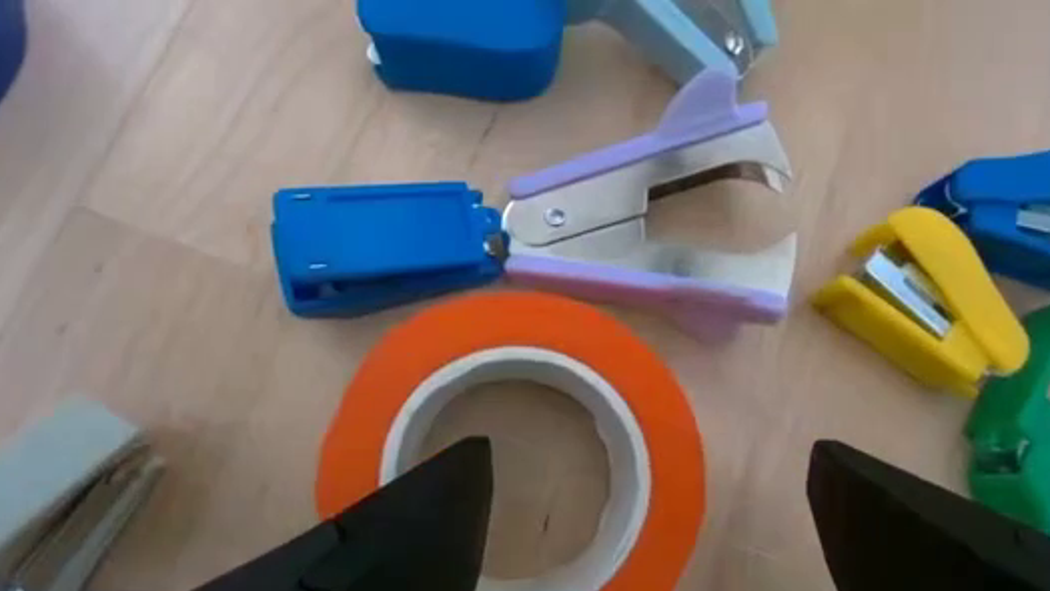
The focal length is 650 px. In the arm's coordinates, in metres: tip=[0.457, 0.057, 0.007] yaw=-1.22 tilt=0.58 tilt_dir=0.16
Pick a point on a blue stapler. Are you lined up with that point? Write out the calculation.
Blue stapler: pixel (377, 245)
Where the gripper would land: (659, 470)
Error right in the image ≈ -0.048 m
Error up in the image ≈ 0.037 m
Image right, in the arm's axes = (cos(yaw), sin(yaw)) = (cos(-1.22), sin(-1.22)) = (0.344, -0.939)
Image up, in the arm's axes = (-sin(yaw), cos(yaw)) = (0.939, 0.344)
Move = error right × image right + error up × image up = -0.048 × (0.344, -0.939) + 0.037 × (0.939, 0.344) = (0.018, 0.058) m
Target = tip + move = (0.457, 0.057) + (0.018, 0.058) = (0.475, 0.115) m
Distance to move = √(0.018² + 0.058²) = 0.061 m
Lined up (within 0.02 m)? 0.061 ≥ 0.02, so no
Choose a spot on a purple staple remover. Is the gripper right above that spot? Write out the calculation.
Purple staple remover: pixel (592, 203)
Where the gripper would land: (659, 470)
Error right in the image ≈ -0.011 m
Error up in the image ≈ 0.051 m
Image right, in the arm's axes = (cos(yaw), sin(yaw)) = (cos(-1.22), sin(-1.22)) = (0.344, -0.939)
Image up, in the arm's axes = (-sin(yaw), cos(yaw)) = (0.939, 0.344)
Move = error right × image right + error up × image up = -0.011 × (0.344, -0.939) + 0.051 × (0.939, 0.344) = (0.044, 0.028) m
Target = tip + move = (0.457, 0.057) + (0.044, 0.028) = (0.501, 0.085) m
Distance to move = √(0.044² + 0.028²) = 0.052 m
Lined up (within 0.02 m)? 0.052 ≥ 0.02, so no
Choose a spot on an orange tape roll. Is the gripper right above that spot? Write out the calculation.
Orange tape roll: pixel (513, 475)
Where the gripper would land: (659, 470)
Error right in the image ≈ -0.025 m
Error up in the image ≈ -0.001 m
Image right, in the arm's axes = (cos(yaw), sin(yaw)) = (cos(-1.22), sin(-1.22)) = (0.344, -0.939)
Image up, in the arm's axes = (-sin(yaw), cos(yaw)) = (0.939, 0.344)
Move = error right × image right + error up × image up = -0.025 × (0.344, -0.939) + (-0.001) × (0.939, 0.344) = (-0.010, 0.023) m
Target = tip + move = (0.457, 0.057) + (-0.010, 0.023) = (0.447, 0.080) m
Distance to move = √((-0.010)² + 0.023²) = 0.025 m
Lined up (within 0.02 m)? 0.025 ≥ 0.02, so no
